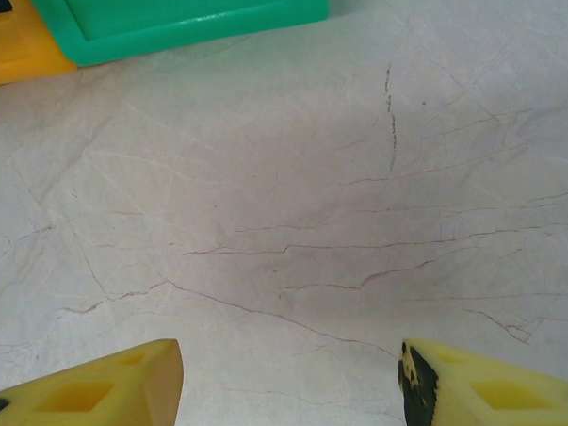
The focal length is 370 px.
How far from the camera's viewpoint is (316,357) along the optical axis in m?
0.146

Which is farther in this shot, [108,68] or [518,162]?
[108,68]

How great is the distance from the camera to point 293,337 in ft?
0.495

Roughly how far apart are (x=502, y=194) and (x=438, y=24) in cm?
7.4

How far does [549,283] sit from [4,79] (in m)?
0.260

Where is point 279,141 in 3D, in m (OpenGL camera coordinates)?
(-0.002, 0.032, -0.165)

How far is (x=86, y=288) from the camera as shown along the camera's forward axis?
0.618ft

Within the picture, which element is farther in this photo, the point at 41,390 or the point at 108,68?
the point at 108,68

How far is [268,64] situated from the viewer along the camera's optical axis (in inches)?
6.80

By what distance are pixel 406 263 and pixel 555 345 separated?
0.177 feet

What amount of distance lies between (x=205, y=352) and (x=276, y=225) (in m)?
0.065

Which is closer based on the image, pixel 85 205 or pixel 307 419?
pixel 307 419

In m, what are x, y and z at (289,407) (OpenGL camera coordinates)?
(0.002, -0.078, -0.147)

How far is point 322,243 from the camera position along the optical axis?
15.2cm

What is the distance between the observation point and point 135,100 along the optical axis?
0.642ft

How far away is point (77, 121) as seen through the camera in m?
0.207

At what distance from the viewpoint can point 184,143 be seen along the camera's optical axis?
182mm
